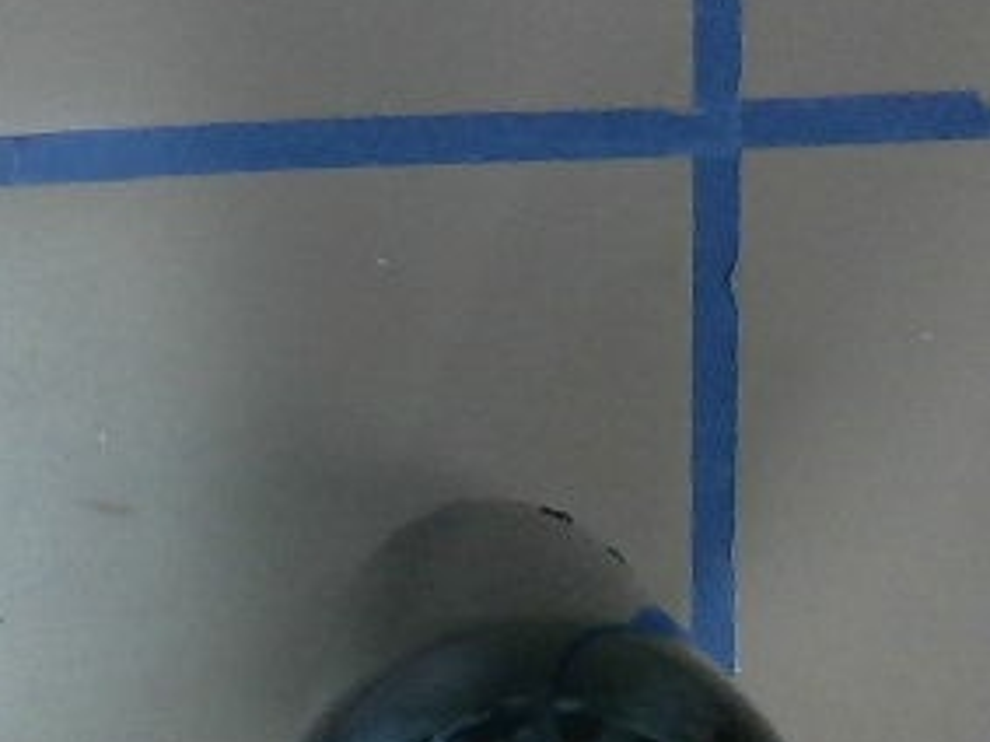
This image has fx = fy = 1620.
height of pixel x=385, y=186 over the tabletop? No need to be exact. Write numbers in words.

zero centimetres

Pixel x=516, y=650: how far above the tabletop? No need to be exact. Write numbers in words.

fifteen centimetres

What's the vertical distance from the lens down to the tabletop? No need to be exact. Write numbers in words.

thirty-four centimetres

